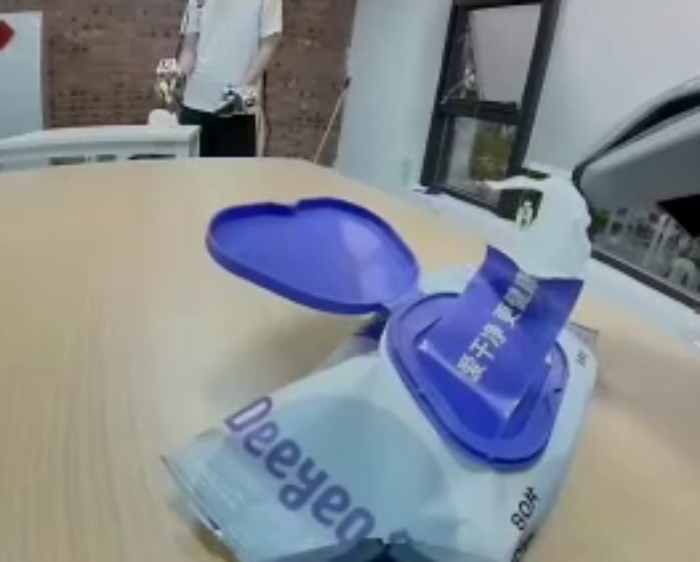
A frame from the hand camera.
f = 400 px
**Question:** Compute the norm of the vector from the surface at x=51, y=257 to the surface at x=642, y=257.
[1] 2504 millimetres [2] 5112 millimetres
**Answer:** 1

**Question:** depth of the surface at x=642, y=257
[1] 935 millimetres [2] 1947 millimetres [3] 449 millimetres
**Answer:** 2

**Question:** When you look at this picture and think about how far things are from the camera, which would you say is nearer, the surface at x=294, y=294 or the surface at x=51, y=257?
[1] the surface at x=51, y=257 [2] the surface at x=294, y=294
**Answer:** 2

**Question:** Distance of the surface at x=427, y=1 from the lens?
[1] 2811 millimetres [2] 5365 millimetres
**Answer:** 1

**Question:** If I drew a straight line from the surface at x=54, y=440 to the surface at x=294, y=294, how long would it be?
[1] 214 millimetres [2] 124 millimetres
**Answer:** 2

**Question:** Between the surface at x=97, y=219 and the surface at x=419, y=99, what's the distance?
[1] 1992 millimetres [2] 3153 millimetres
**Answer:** 2

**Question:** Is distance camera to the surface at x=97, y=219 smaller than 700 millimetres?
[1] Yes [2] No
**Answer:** 1

